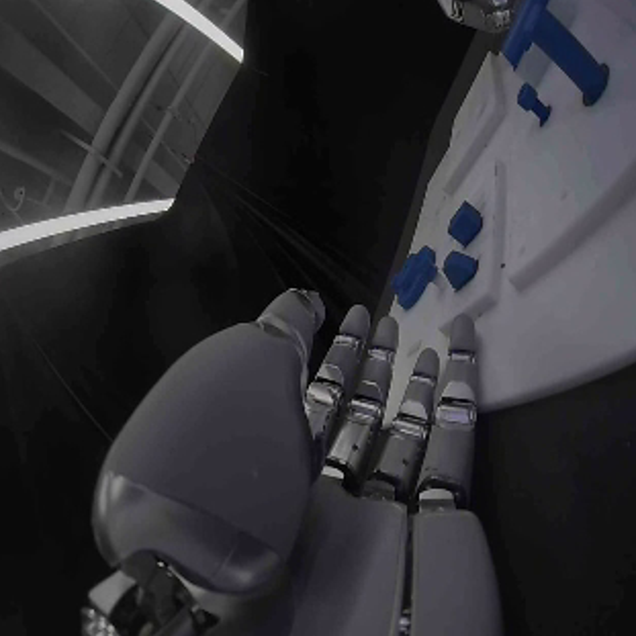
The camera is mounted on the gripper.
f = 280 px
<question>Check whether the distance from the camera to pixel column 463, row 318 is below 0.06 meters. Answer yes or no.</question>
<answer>No.</answer>
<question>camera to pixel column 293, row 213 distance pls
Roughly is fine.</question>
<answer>Maybe 1.54 meters.</answer>
